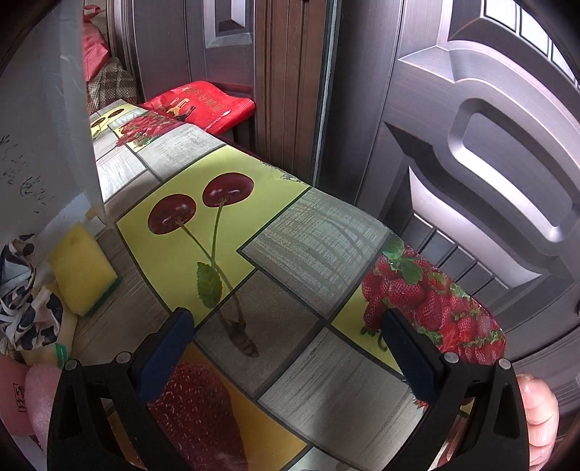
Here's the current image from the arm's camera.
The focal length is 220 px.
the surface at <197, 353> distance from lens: 9 centimetres.
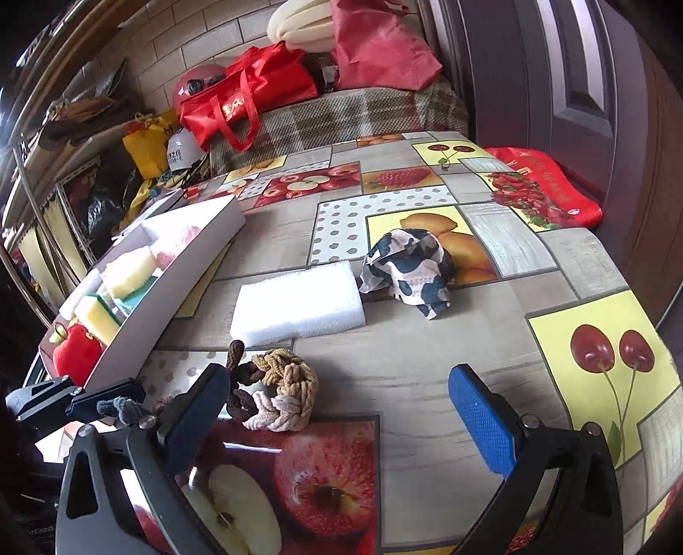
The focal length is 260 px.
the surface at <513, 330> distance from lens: 14 centimetres.
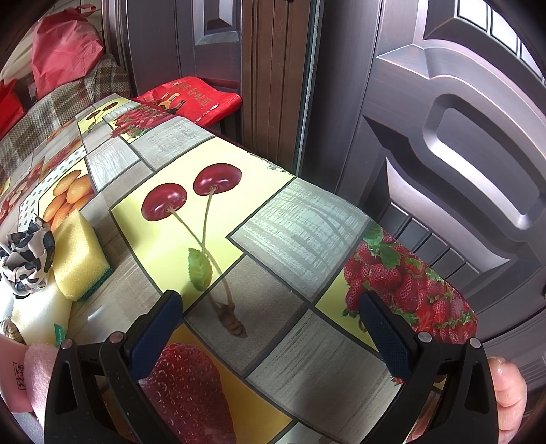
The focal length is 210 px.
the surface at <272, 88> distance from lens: 26 centimetres.
